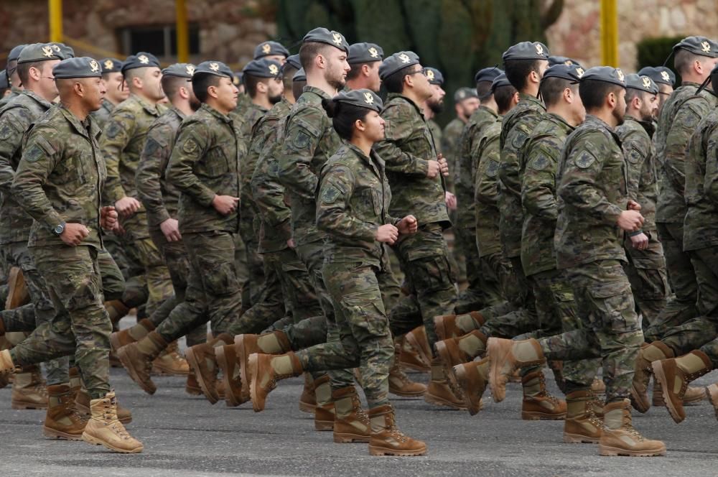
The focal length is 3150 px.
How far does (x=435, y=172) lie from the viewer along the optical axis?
19906 mm

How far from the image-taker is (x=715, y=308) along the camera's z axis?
17.8 metres

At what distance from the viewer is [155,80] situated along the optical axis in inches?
953

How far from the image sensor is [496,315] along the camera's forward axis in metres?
20.0

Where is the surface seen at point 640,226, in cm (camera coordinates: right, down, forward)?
(140, -6, 1562)

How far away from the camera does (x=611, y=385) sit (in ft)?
52.0

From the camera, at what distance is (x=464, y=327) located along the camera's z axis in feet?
65.4

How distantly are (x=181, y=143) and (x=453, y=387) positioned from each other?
2513 mm

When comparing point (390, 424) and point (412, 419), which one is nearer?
point (390, 424)

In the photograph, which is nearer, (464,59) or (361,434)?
(361,434)

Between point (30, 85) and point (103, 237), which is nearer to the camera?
point (30, 85)

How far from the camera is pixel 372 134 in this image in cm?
1644

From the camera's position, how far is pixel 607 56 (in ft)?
117

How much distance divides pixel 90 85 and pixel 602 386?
4.65 m

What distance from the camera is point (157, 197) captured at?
21734mm

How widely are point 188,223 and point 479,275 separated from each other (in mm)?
2099

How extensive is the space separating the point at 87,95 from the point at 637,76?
18.3 ft

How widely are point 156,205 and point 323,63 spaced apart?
3.83 meters

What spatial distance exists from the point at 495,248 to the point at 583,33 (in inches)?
880

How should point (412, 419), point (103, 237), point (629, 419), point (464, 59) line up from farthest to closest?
1. point (464, 59)
2. point (103, 237)
3. point (412, 419)
4. point (629, 419)

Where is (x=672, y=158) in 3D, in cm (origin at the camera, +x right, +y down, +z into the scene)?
(191, -49, 1922)

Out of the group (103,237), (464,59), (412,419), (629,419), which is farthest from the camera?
(464,59)

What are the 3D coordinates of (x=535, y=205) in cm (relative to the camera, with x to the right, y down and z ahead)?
(95, -18, 1689)
